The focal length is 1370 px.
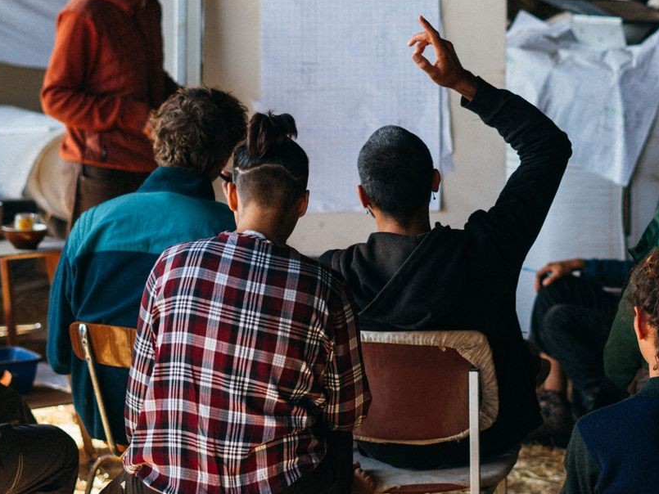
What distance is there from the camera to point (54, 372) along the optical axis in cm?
368

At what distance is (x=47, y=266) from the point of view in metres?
5.44

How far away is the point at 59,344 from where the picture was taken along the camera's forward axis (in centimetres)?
329

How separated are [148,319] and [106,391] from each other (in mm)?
711

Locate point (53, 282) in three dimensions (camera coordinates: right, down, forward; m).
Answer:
(-0.64, 0.08, 3.24)

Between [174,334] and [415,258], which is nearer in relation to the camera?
[174,334]

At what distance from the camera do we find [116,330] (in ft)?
10.00

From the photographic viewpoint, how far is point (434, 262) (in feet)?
10.1

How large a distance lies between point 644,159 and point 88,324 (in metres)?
3.46

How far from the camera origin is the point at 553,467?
459 cm

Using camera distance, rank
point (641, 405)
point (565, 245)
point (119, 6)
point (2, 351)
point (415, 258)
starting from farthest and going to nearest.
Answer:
point (565, 245) > point (119, 6) > point (2, 351) > point (415, 258) > point (641, 405)

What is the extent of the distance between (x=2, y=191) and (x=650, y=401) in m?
4.98

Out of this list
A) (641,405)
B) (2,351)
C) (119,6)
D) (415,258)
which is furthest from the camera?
(119,6)

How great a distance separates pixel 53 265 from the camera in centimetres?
603

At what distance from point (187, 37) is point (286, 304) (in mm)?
2243

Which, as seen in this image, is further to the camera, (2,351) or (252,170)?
(2,351)

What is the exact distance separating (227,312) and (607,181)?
372 cm

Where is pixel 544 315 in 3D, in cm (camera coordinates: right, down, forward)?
(69, 22, 438)

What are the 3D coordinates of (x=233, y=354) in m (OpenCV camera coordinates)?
(-0.17, 0.19, 2.50)

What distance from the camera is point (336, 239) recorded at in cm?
461

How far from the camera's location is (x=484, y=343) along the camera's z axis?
288 cm

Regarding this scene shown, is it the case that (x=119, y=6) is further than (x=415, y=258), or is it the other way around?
(x=119, y=6)

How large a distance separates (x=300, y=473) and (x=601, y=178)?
143 inches
